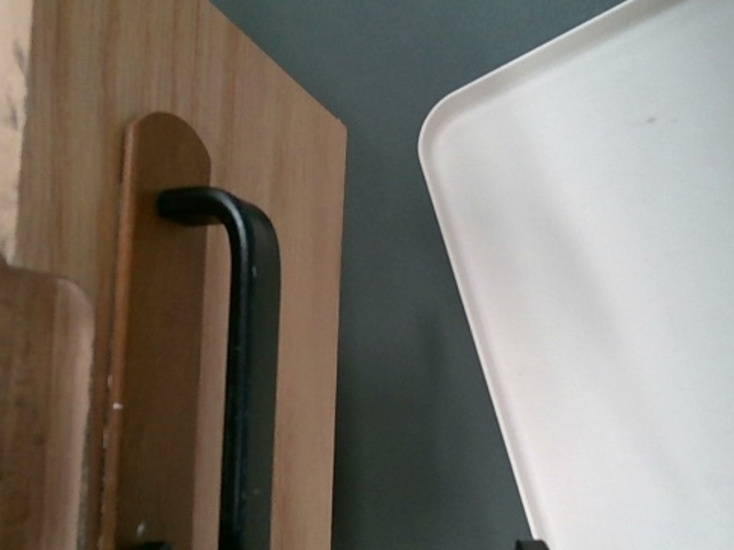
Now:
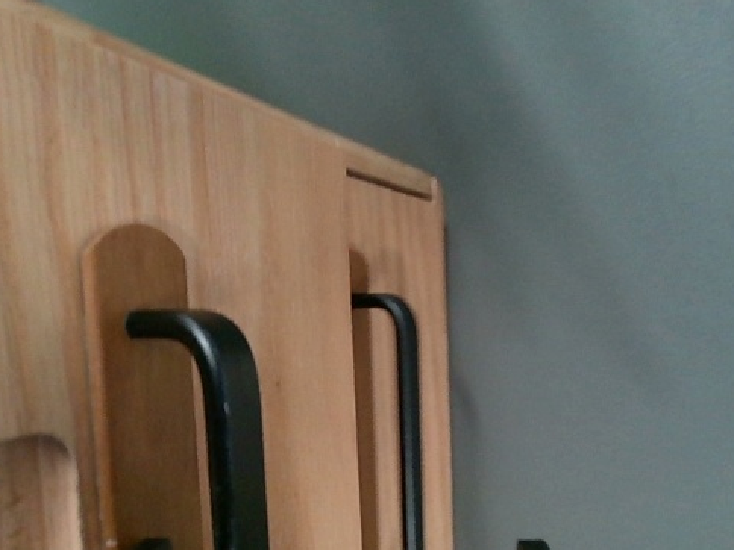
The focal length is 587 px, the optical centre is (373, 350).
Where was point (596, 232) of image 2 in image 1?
hidden
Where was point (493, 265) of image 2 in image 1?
hidden
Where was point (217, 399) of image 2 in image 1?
moved
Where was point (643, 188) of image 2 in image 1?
hidden
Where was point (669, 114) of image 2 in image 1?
hidden
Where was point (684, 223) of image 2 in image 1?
hidden
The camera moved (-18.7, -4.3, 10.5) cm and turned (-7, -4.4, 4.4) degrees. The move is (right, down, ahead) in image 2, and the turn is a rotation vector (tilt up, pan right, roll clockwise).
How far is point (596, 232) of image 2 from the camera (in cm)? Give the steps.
Match in image 1: hidden, so can't triangulate
Estimated depth ≈ 33.9 cm
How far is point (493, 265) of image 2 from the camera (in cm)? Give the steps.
Match in image 1: hidden, so can't triangulate
Estimated depth ≈ 37.1 cm
